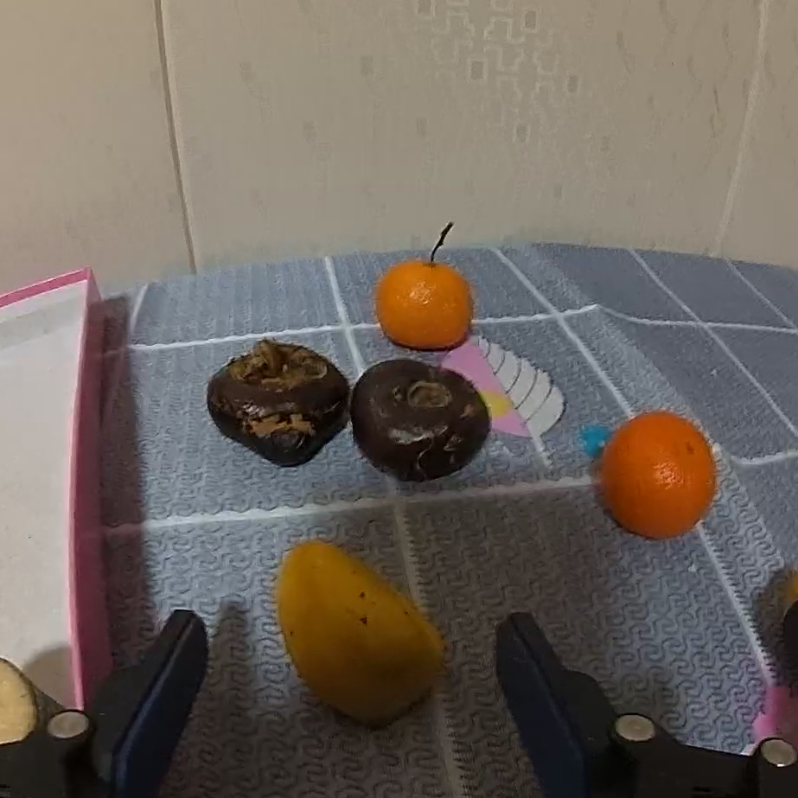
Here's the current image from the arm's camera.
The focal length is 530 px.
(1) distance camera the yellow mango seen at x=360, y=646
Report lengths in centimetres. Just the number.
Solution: 10.6
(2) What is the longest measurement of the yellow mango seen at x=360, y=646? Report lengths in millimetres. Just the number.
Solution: 43
